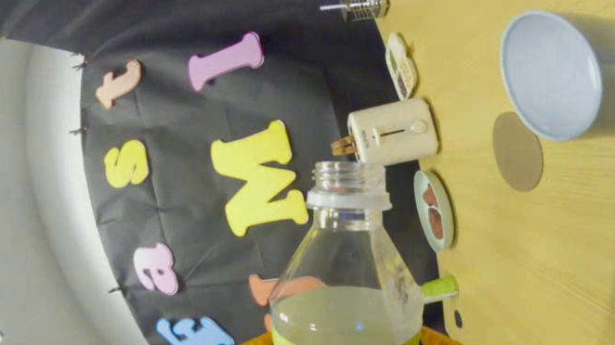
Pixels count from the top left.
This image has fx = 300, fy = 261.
How much farther into the scene does the round brown coaster at [517, 151] lie than the bottle at [346, 331]? (Unit: mm) No need to be exact.
238 millimetres

How much farther into the scene does the small cream toaster at [392, 132] lie than point [541, 200]? (Unit: mm) No need to be exact.
280 millimetres

How much farther into the scene does point [362, 31] lie than point [438, 117]? (Unit: mm) No need to be exact.
296 millimetres

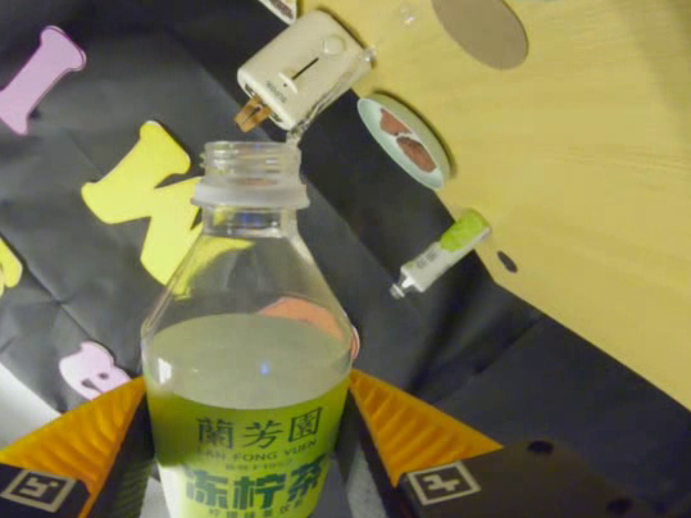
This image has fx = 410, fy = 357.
How much farther into the scene does the cream toaster at [303, 69] lie than the round brown coaster at [480, 23]? (Unit: mm) No need to be exact.
179 millimetres

How much farther into the scene does point [442, 154] lie than point [232, 168]? (Unit: mm) No need to be exact.
587 millimetres

